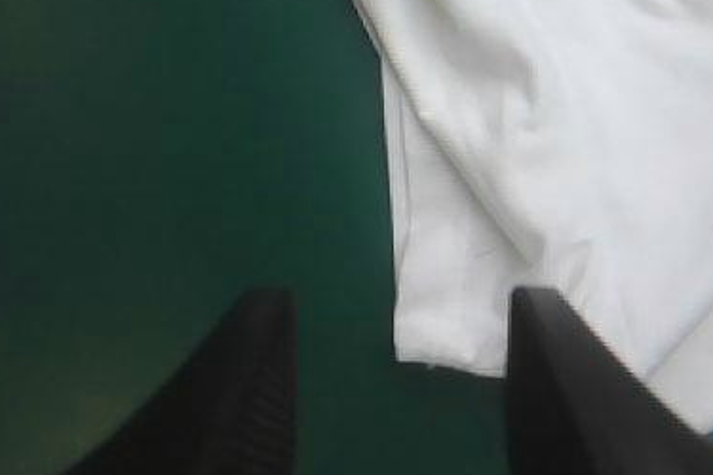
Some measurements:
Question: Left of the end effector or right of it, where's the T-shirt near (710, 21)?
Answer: right

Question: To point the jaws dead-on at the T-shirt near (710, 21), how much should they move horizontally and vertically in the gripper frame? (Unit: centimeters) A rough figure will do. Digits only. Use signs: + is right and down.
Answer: [11, 2]

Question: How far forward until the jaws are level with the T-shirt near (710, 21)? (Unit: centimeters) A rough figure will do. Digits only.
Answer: 23

